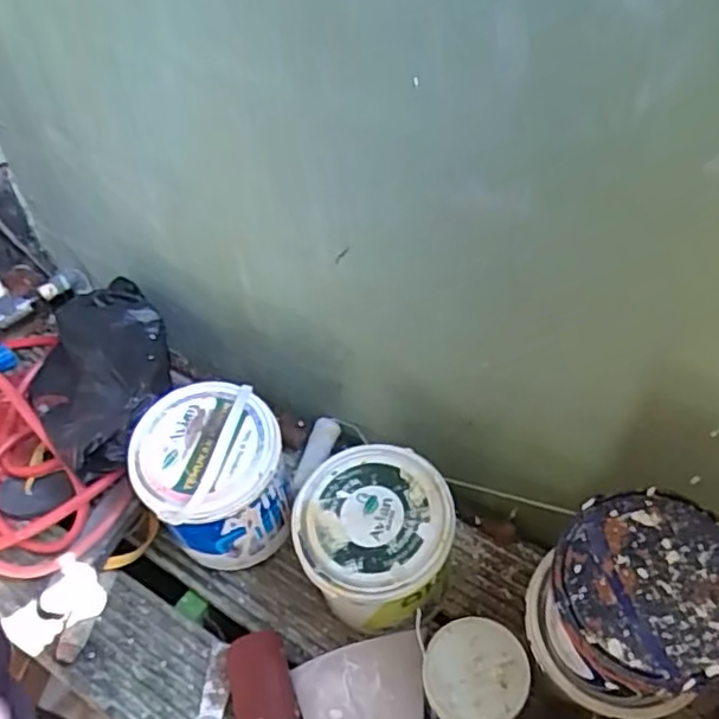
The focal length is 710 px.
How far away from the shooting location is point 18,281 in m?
1.175

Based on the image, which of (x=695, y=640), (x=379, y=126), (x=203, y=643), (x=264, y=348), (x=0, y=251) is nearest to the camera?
(x=695, y=640)

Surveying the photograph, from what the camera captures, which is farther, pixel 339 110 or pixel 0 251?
pixel 0 251

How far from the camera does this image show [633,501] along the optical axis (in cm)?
59.3

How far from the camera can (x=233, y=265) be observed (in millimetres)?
917

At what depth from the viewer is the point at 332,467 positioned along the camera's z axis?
2.732 ft

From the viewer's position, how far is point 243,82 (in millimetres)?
685

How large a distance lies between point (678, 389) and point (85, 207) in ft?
2.711

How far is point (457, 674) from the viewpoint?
72.1cm

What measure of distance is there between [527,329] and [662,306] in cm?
14.3

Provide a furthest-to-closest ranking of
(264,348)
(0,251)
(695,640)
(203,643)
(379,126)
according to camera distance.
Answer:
(0,251)
(264,348)
(203,643)
(379,126)
(695,640)

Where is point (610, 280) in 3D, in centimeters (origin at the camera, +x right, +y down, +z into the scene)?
(21.1, -6.7, 59.6)

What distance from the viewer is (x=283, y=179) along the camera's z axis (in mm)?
752

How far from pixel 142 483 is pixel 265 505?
148mm

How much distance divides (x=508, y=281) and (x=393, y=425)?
1.177ft

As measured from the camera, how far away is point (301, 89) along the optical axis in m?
0.652

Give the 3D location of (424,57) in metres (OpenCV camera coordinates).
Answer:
(0.051, -0.237, 0.561)

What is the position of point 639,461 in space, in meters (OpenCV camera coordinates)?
(0.292, 0.106, 0.740)

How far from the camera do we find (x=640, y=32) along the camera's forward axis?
17.57 inches

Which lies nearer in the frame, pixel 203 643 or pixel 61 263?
pixel 203 643

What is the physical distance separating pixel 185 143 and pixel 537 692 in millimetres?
735

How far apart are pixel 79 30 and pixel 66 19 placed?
0.017 meters

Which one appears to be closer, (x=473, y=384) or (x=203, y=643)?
(x=473, y=384)
